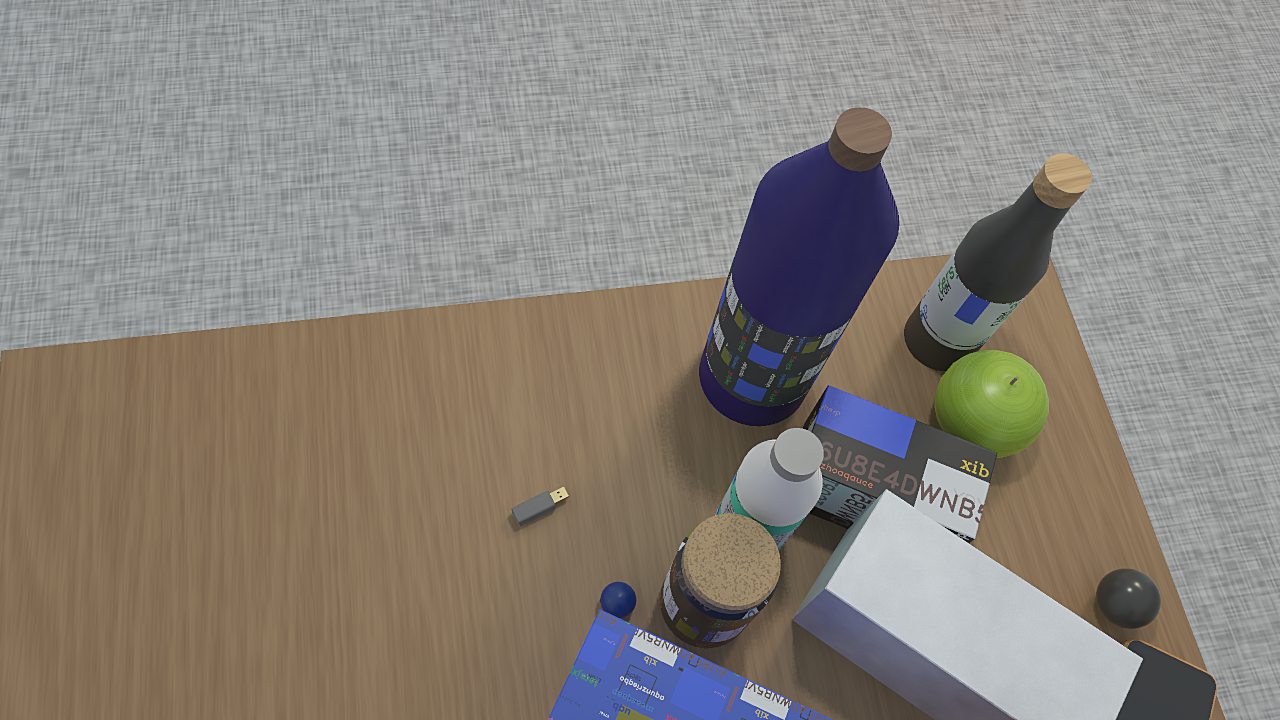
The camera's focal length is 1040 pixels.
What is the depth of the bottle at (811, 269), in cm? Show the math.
True size ~ 8.4 cm
Edges: (743, 230), (861, 299)
Size in the image = sqrt((861 - 743)**2 + (299 - 230)**2) = 137 px
Distance = focal length * true size / size in the image = 1040 * 8.4 / 137 = 63.8 cm
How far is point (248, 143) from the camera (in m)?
1.603
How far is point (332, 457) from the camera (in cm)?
76.8
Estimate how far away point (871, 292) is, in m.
0.871
